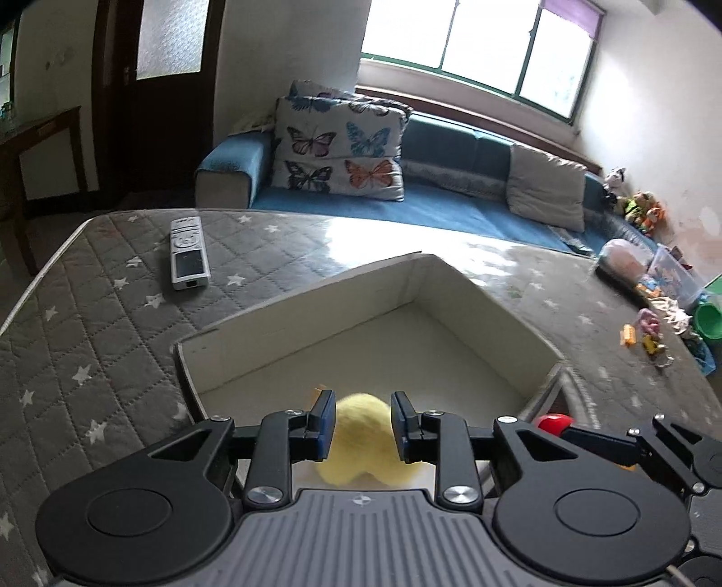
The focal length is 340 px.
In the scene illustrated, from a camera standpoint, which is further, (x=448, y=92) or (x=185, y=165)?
(x=448, y=92)

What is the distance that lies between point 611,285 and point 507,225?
3.549 ft

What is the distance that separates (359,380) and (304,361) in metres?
0.052

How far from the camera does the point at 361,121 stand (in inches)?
52.97

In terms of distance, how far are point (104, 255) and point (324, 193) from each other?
44.93 inches

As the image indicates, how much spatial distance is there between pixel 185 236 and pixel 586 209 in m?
2.414

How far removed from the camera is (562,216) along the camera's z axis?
175.9cm

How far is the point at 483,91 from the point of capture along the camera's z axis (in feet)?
6.629

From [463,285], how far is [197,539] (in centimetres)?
33.5

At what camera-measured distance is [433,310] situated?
380 millimetres

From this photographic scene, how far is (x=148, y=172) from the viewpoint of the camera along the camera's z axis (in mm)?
1702

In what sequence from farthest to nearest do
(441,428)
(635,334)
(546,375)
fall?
1. (635,334)
2. (546,375)
3. (441,428)

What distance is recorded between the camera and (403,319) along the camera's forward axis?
1.213 feet

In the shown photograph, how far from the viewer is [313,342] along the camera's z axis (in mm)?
314

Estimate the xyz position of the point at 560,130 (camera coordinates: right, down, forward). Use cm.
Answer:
(171.2, -164.1, 222.5)

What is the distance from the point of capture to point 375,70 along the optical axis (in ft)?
6.152

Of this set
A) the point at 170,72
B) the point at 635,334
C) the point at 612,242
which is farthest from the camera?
the point at 170,72

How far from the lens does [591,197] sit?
185.9 centimetres

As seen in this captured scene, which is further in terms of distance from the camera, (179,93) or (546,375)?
(179,93)

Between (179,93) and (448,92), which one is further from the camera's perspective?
(448,92)

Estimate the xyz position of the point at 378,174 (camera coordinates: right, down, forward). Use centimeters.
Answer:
(6.8, -65.2, 143.3)

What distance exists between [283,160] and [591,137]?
8.480 feet

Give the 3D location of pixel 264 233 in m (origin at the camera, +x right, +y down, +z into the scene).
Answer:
(-0.143, -0.123, 0.461)
